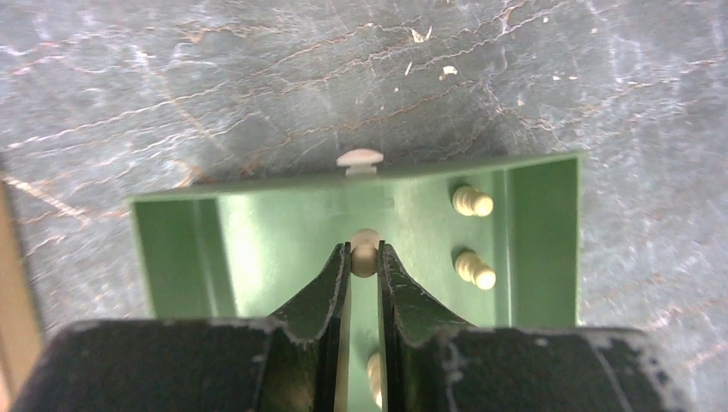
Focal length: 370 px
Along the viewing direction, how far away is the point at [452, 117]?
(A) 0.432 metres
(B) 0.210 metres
B

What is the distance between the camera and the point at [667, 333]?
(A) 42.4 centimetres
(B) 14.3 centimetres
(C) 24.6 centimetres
C

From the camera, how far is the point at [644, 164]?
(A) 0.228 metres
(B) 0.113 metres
A

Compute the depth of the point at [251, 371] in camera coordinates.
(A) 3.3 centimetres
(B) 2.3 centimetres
A

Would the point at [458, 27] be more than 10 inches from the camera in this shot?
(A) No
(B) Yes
A

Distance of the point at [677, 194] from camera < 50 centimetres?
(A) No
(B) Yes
B

